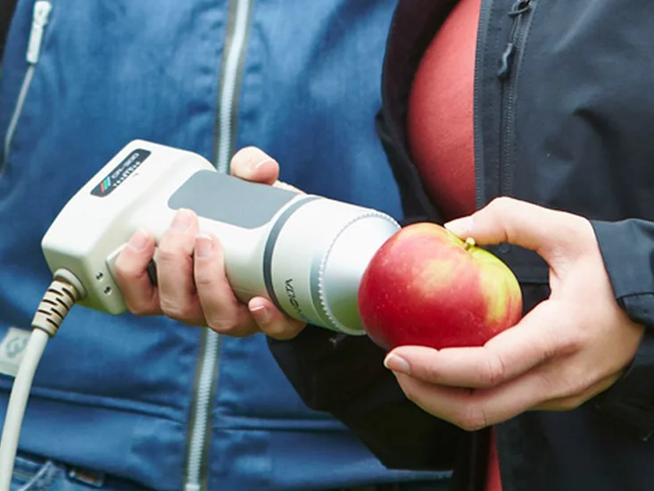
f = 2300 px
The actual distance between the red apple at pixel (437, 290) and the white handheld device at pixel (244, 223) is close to 5.4 inches.
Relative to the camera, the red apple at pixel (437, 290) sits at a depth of 42.0 inches.
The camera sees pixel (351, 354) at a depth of 49.9 inches.
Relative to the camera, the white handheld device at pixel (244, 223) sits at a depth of 45.5 inches.
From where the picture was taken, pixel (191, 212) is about 46.3 inches away.
